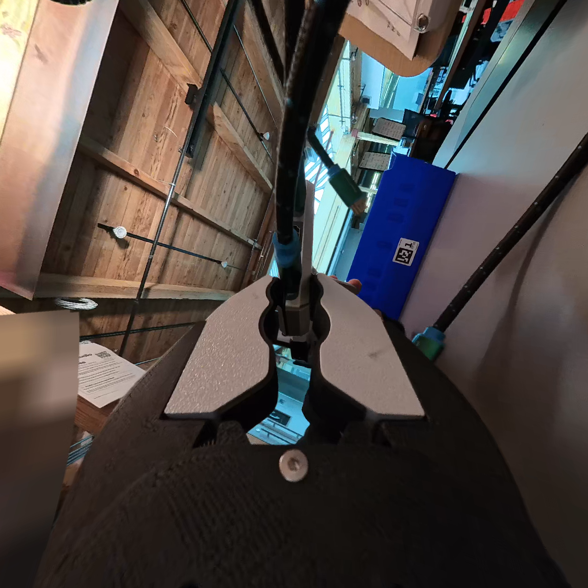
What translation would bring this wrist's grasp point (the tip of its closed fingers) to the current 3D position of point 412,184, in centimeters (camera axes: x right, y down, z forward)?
(18.5, -16.2, 24.0)

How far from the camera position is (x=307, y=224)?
4.46 inches

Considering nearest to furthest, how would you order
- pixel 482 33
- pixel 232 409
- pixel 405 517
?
pixel 405 517 → pixel 232 409 → pixel 482 33

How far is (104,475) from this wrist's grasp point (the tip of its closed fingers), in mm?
111

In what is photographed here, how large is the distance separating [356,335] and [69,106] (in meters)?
1.965

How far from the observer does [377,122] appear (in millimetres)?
2760

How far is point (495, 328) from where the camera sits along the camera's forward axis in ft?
0.475

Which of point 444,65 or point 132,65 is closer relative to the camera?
point 132,65

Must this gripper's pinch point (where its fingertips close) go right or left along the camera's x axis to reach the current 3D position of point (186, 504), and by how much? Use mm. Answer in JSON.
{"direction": "left", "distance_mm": 19}

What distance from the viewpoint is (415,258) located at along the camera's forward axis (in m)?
0.400

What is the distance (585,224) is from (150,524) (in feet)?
0.590

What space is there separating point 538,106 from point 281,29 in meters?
5.943

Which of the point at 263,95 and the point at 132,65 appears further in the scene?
the point at 263,95

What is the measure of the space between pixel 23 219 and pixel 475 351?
2.002 metres

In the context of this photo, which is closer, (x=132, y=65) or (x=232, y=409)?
(x=232, y=409)

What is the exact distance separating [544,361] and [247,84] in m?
5.121

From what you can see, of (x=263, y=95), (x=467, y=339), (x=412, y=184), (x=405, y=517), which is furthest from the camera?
(x=263, y=95)

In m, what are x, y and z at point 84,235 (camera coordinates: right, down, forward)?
(-2.083, -0.577, 2.452)

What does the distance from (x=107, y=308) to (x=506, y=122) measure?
3627 millimetres

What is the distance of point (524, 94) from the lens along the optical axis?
0.747ft

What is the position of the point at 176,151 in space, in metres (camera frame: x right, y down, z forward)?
(-1.472, -1.778, 3.083)

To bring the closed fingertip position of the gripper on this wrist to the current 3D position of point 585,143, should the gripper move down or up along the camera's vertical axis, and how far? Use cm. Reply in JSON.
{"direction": "up", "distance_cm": 6.4}

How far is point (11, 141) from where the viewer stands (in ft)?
4.467

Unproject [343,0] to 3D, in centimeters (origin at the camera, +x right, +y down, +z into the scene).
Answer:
(1.0, -6.0, 5.0)

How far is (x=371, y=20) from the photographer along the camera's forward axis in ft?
0.872

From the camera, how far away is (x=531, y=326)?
117mm

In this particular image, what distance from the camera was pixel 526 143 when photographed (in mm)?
189
